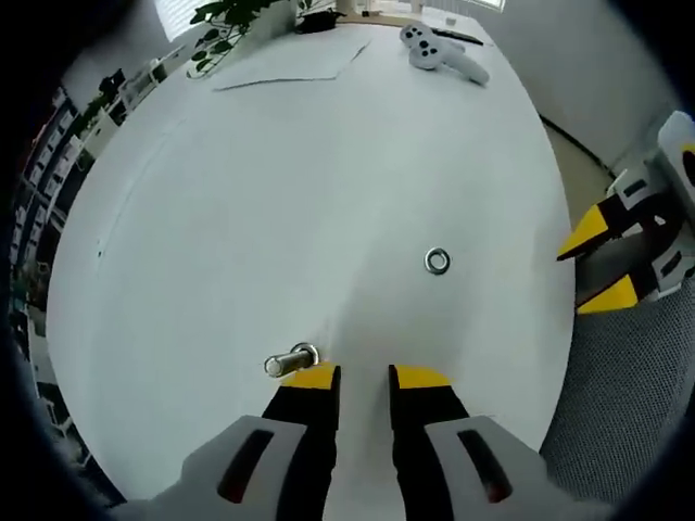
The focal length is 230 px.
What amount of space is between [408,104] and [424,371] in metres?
0.272

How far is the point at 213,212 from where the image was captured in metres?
0.180

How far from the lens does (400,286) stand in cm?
15.6

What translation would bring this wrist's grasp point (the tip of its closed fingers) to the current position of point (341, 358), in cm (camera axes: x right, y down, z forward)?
(-0.9, 1.2, 1.8)

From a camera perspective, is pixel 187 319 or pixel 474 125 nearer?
pixel 187 319

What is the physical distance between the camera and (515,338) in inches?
5.54

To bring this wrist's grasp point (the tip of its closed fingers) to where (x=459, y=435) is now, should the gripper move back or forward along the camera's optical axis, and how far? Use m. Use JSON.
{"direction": "back", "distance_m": 0.075}

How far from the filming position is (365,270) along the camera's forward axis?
160 millimetres

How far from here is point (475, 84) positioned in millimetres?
249

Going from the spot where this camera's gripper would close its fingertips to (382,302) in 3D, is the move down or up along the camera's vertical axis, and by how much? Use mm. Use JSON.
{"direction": "up", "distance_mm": 24}

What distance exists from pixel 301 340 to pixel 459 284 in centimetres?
11.8

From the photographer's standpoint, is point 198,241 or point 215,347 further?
point 198,241

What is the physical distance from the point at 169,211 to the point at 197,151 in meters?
0.090

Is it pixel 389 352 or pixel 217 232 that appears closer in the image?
pixel 389 352

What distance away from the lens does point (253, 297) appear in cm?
15.5

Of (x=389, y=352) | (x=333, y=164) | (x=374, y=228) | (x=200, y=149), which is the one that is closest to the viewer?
(x=389, y=352)

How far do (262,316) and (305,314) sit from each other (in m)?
0.033

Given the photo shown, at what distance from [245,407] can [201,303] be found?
0.296 feet

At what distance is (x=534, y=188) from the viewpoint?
0.599ft

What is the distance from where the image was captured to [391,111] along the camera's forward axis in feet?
0.709

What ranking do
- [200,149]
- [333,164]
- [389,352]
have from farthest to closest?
[200,149] > [333,164] > [389,352]

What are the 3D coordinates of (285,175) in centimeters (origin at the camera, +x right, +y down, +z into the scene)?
(-6.8, -8.0, 18.9)

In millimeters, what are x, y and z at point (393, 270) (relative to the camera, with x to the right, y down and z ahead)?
(24, 5, 160)

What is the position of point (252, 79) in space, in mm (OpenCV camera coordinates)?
(-183, -314, 264)

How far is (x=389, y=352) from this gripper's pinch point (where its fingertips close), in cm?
3.0

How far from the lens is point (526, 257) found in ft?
0.525

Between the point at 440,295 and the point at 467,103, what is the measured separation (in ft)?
0.861
